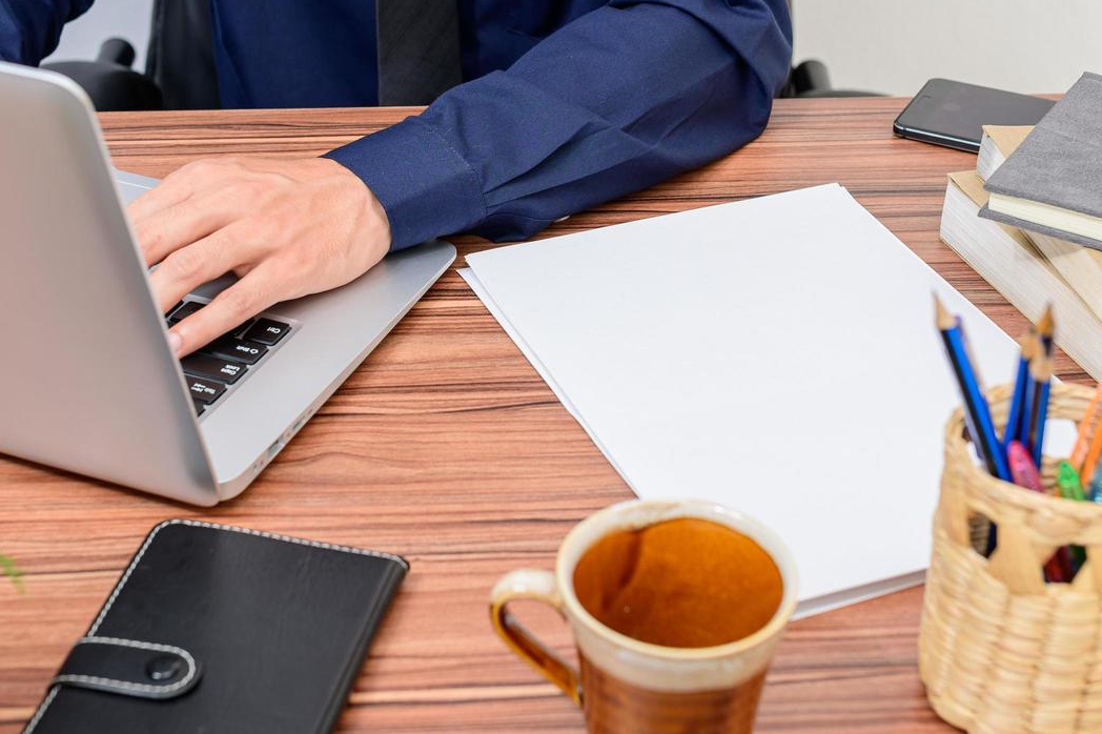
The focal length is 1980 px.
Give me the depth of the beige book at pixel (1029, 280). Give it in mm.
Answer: 921 mm
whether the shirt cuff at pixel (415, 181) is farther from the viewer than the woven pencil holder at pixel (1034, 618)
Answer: yes
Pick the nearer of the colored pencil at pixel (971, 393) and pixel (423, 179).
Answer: the colored pencil at pixel (971, 393)
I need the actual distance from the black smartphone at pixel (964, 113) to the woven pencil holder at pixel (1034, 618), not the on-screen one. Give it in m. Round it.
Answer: 0.53 m
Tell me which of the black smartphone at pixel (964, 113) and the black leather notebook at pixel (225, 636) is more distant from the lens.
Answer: the black smartphone
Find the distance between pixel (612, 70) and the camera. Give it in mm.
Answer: 1067 mm
